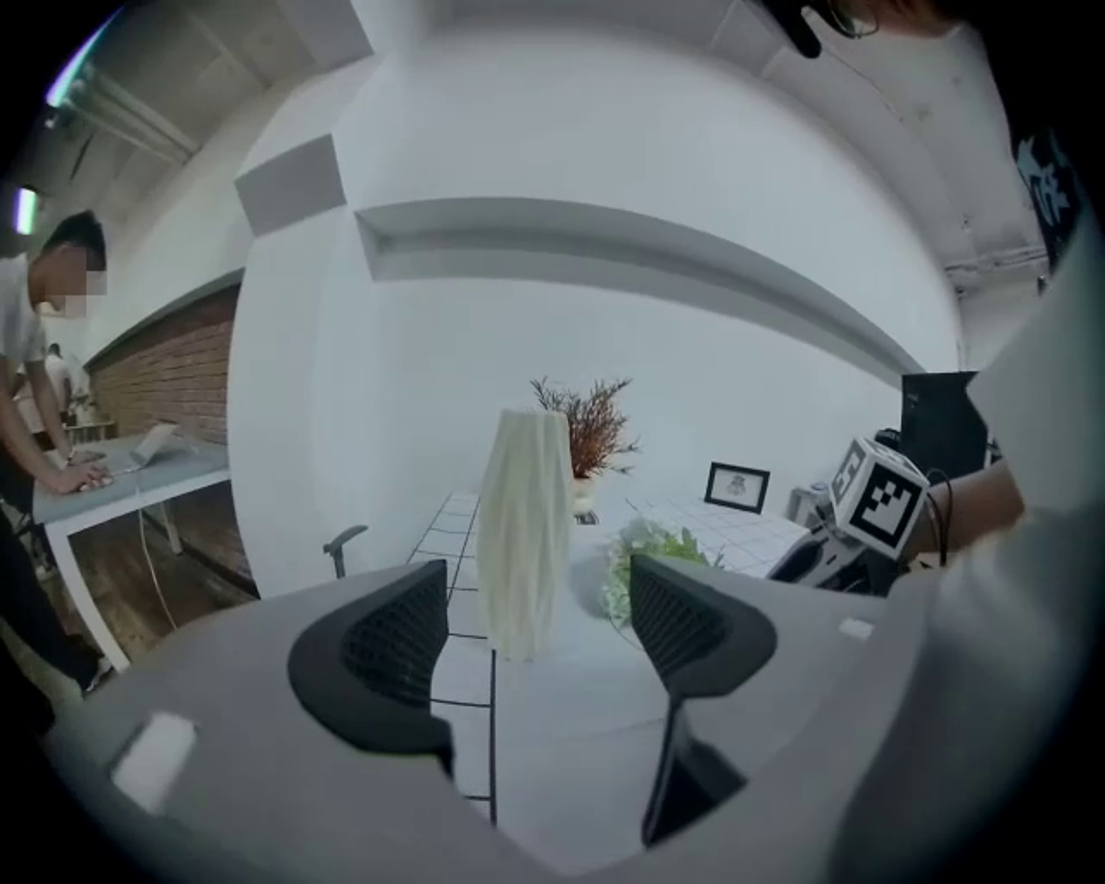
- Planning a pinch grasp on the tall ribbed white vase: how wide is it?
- 6.3 centimetres
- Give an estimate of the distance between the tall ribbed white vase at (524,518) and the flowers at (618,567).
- 16.3 centimetres
